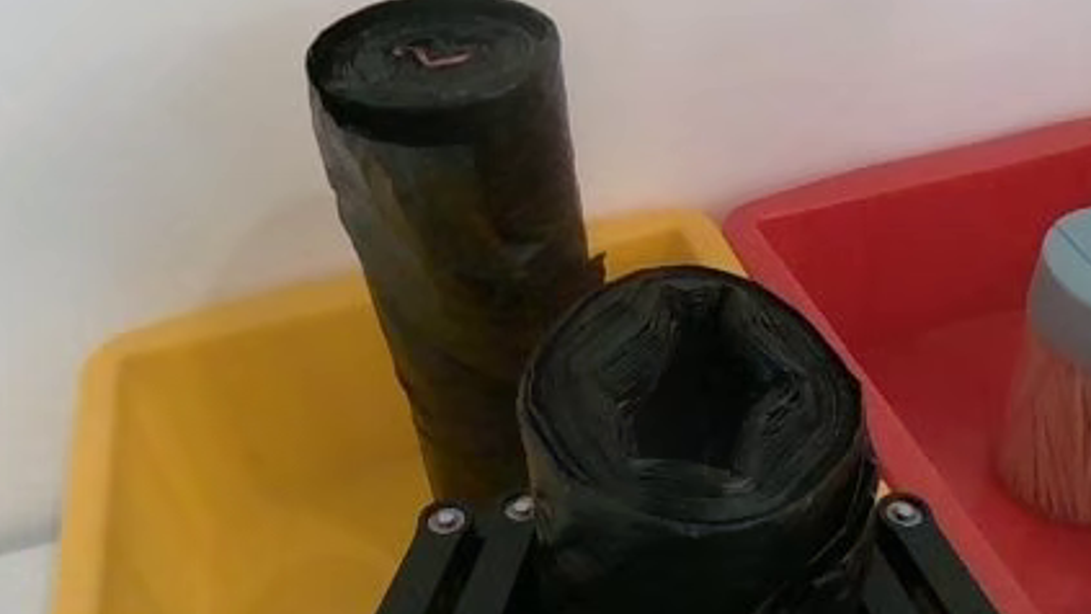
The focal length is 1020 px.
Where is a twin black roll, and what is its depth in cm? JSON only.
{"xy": [442, 132], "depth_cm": 17.3}
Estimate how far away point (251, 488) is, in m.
0.30
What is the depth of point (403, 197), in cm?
17.9
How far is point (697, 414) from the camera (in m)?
0.14
